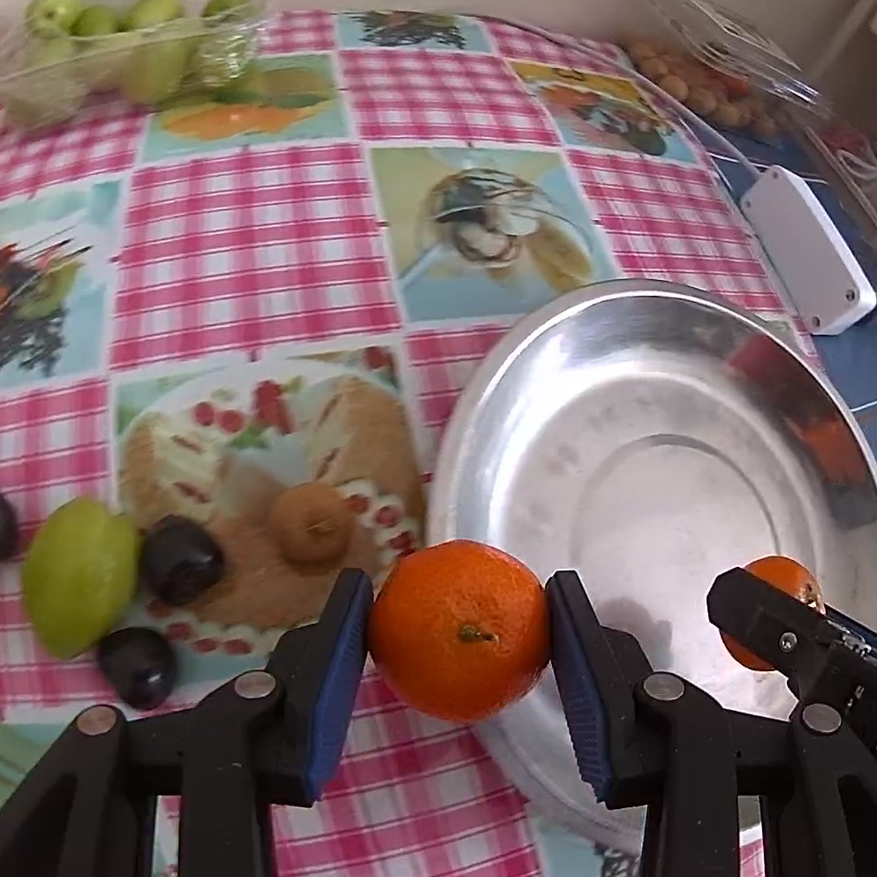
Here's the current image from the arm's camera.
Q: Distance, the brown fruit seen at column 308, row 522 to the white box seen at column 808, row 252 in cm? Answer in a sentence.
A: Measured in 3D, the distance from the brown fruit seen at column 308, row 522 to the white box seen at column 808, row 252 is 32.6 cm.
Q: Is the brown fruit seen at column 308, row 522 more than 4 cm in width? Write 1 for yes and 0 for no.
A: 0
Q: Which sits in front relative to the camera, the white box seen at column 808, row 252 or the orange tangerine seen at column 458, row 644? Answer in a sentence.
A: For the white box seen at column 808, row 252 versus the orange tangerine seen at column 458, row 644, closer to the camera is the orange tangerine.
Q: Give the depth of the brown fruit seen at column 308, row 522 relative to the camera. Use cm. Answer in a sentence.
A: The picture puts the brown fruit seen at column 308, row 522 at a depth of 15.8 cm.
